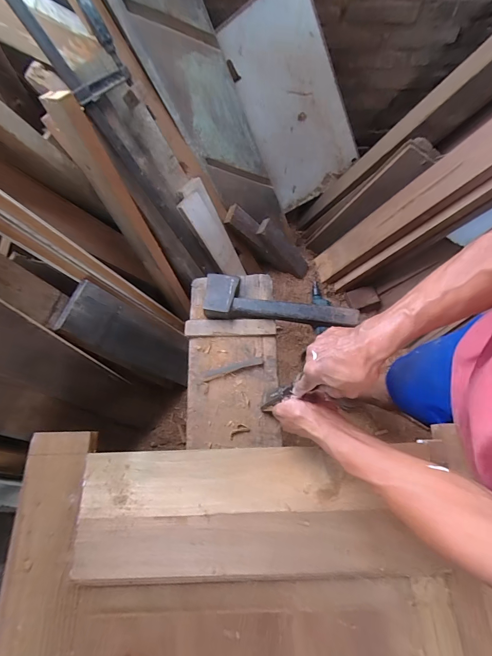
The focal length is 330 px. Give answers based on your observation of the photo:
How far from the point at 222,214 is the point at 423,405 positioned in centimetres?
82.6

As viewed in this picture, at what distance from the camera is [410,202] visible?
3.454 feet

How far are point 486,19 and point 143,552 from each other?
5.449 feet

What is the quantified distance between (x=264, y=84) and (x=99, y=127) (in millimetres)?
545

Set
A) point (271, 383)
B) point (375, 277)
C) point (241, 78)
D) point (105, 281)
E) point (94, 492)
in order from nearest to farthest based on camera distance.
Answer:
1. point (94, 492)
2. point (271, 383)
3. point (105, 281)
4. point (241, 78)
5. point (375, 277)

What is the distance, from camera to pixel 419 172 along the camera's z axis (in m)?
1.081

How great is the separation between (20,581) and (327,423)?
52.7 centimetres

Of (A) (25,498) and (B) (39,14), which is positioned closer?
(A) (25,498)

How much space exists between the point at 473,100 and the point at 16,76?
1238 millimetres

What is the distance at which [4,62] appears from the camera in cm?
71.9

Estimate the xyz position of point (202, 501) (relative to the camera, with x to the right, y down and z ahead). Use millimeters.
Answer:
(-73, 285, 547)

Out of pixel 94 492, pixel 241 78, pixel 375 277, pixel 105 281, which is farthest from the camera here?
pixel 375 277

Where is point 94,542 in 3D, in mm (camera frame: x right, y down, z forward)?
(-242, 340, 528)

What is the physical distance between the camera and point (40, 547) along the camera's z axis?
52.8 centimetres

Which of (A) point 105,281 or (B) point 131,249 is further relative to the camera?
(B) point 131,249

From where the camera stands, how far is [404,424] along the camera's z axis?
1.198 m

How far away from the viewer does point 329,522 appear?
53.5cm

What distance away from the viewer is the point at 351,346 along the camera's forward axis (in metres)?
0.419

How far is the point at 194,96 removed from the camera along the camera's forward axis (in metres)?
0.840

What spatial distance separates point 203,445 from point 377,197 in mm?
1068

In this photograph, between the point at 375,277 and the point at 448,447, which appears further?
the point at 375,277

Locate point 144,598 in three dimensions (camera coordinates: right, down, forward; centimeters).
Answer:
(-15.5, 41.2, 51.0)

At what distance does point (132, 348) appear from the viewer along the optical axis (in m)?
0.919
